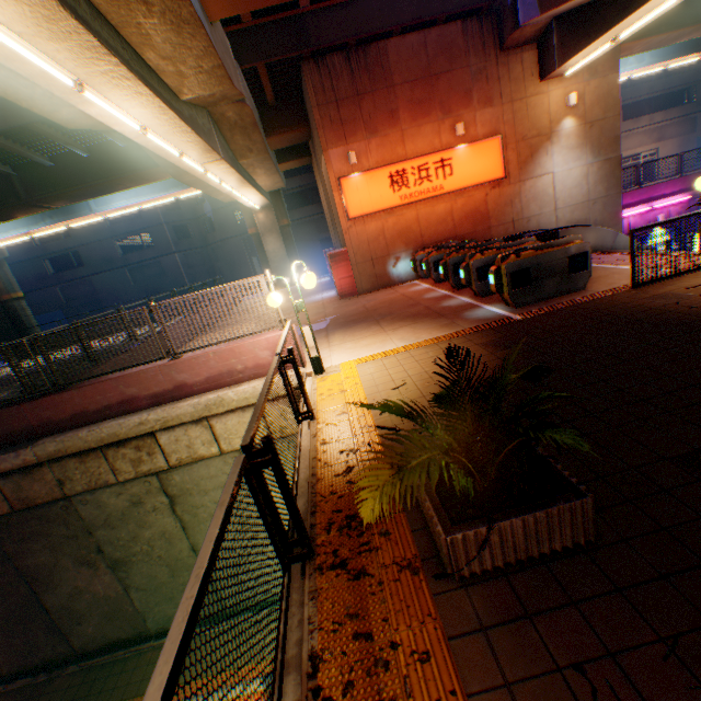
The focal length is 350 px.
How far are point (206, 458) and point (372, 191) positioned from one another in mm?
11597

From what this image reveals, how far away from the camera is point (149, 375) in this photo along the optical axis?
7.56 m

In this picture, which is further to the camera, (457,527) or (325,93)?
(325,93)

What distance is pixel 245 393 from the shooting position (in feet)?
24.6

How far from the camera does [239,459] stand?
101 inches

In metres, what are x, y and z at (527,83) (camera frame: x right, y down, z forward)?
(6.94, -10.47, 13.76)

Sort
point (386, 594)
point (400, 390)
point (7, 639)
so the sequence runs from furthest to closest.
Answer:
point (7, 639) → point (400, 390) → point (386, 594)

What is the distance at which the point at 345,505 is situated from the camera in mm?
3475

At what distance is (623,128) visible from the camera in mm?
38062

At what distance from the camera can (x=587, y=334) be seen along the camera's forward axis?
227 inches

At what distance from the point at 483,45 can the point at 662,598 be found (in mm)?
17444

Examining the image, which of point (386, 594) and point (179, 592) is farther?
point (179, 592)

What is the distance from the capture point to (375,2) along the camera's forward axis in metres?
12.6

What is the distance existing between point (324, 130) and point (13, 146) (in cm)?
1254

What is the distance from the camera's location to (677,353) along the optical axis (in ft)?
14.9

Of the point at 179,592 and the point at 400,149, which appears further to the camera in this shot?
the point at 400,149

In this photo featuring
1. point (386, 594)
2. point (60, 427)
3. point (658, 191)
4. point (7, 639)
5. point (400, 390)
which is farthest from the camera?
point (658, 191)

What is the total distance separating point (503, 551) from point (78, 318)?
5259 cm

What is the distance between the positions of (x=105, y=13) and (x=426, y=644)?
9.28m

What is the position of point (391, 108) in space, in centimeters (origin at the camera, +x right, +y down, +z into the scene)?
(159, -935, 1357)

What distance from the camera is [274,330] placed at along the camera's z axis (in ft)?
26.1

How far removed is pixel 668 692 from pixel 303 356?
704 cm

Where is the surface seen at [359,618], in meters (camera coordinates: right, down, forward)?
(0.06, 1.85, 2.42)
